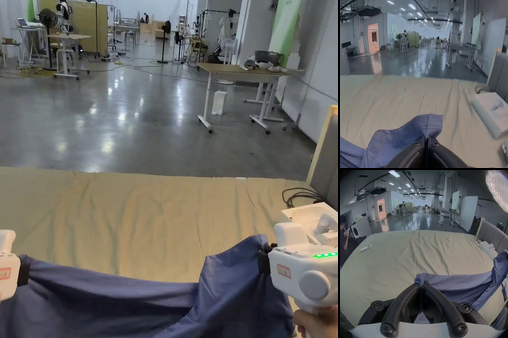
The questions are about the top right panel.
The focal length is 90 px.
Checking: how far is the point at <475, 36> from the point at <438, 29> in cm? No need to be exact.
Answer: Roughly 372 cm.
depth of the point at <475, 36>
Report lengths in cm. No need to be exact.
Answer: Roughly 321 cm.
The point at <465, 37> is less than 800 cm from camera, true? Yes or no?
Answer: Yes.
